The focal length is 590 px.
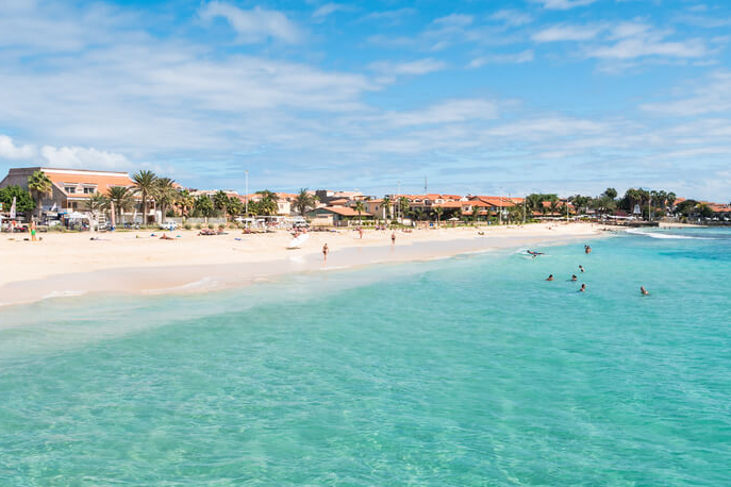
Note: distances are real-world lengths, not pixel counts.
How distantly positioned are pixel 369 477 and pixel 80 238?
6142cm

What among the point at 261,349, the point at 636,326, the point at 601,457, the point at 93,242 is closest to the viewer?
the point at 601,457

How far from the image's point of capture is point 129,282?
35.3 m

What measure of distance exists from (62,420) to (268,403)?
4.14 m

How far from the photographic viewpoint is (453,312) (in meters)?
26.8

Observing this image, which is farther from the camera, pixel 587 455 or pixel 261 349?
pixel 261 349

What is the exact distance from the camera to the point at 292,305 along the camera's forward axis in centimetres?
2831

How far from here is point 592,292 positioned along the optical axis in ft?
112

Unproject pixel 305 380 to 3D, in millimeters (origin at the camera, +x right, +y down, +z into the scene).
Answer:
(-1533, 3614, 15627)

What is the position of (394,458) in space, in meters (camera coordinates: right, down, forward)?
(0.54, 3.92, 10.62)

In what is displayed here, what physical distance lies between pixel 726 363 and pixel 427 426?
36.7 ft

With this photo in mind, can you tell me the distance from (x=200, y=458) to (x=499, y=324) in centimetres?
1543

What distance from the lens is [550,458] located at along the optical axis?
1043 cm

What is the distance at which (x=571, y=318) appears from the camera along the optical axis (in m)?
25.2

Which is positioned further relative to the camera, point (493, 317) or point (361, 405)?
point (493, 317)

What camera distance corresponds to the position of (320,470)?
10185 millimetres

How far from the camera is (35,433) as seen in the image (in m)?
12.0

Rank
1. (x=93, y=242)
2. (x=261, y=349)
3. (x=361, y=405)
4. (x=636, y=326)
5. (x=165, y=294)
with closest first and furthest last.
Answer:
1. (x=361, y=405)
2. (x=261, y=349)
3. (x=636, y=326)
4. (x=165, y=294)
5. (x=93, y=242)

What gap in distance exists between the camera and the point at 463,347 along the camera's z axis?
19462 mm

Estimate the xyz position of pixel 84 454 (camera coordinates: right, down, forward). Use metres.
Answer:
(-5.00, 3.80, 10.98)

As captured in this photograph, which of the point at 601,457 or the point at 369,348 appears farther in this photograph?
the point at 369,348

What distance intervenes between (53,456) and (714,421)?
43.2 feet

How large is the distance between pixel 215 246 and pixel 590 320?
45.1m
